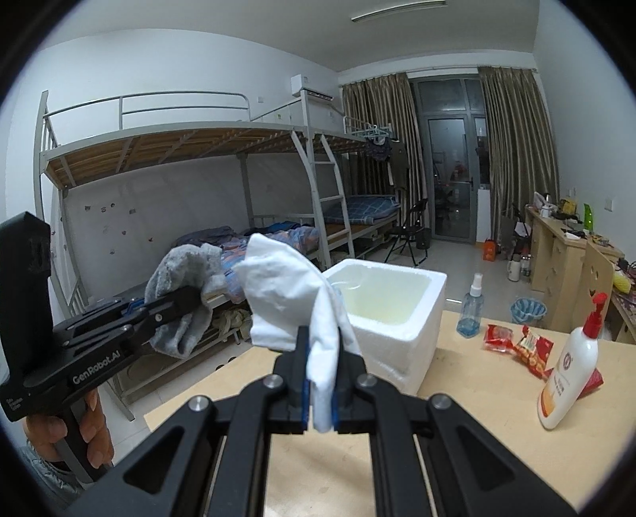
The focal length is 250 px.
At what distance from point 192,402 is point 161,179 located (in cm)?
233.7

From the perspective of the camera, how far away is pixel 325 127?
3305 mm

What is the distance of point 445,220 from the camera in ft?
10.978

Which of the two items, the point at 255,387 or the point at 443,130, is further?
the point at 443,130

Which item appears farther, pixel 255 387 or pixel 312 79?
pixel 312 79

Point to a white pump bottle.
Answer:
[569, 374]

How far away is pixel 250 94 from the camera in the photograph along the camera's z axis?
7.332 ft

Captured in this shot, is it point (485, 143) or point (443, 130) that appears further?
point (443, 130)

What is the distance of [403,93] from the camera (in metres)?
2.789

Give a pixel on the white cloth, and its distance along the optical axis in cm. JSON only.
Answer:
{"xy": [278, 294], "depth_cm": 12.0}

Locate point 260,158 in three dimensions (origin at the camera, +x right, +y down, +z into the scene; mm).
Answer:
(-675, -1303, 2563)

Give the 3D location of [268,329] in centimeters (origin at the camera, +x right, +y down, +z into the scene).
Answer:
(-3.0, 3.4, 14.0)

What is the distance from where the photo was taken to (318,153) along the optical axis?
3031mm

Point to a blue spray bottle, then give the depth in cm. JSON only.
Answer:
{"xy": [471, 310], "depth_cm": 39.2}

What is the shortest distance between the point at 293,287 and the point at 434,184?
151.42 inches

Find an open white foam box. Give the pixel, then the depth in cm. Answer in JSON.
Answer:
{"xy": [398, 330], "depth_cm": 22.0}

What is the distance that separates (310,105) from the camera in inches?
117.18

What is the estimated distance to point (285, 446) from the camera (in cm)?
25.7

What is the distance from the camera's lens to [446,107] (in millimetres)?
2639

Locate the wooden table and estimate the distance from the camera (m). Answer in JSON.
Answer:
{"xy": [490, 401], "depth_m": 0.257}

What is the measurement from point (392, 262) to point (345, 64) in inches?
132.38

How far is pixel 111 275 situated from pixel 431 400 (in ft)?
7.502

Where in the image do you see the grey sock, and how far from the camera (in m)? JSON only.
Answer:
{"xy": [175, 271], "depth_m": 0.141}
